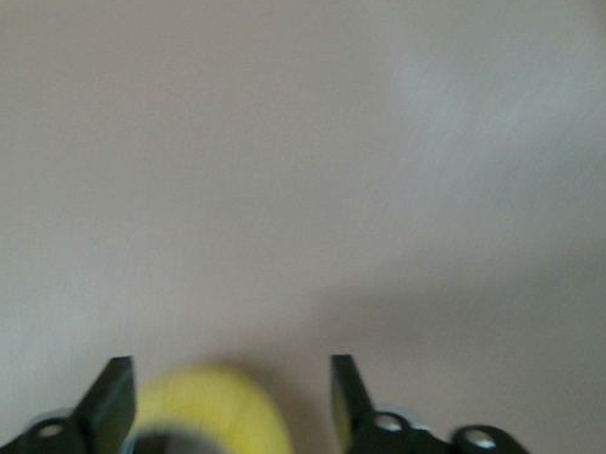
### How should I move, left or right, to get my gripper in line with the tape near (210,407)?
left

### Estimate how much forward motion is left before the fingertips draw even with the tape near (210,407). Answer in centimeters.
5.8 cm

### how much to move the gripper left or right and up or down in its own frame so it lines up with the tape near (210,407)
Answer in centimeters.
1.4 cm to the left; 4.6 cm down

